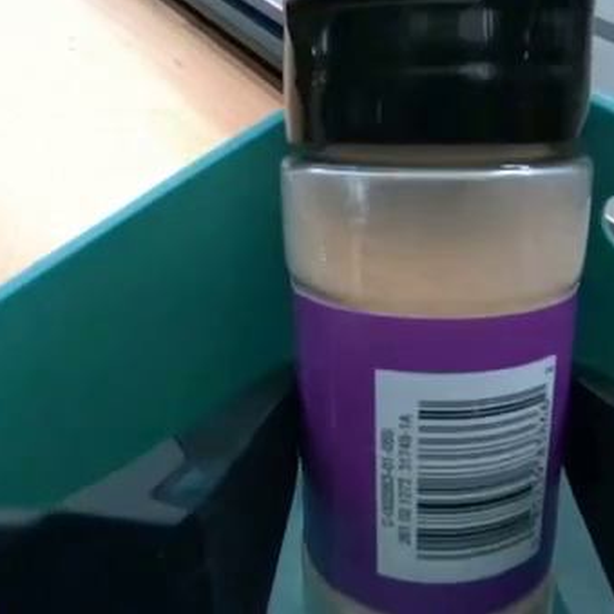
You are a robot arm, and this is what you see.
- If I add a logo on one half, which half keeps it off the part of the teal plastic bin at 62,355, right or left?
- Right.
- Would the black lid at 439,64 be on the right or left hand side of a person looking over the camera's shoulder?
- Right.
